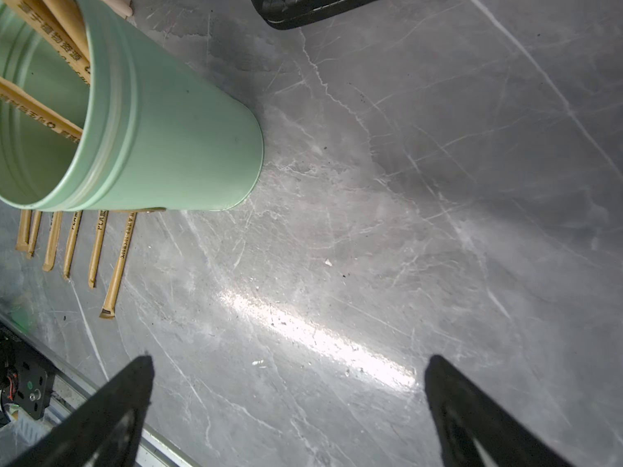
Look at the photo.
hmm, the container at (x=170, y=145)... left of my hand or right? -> left
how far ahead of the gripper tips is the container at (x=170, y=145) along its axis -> 9 centimetres
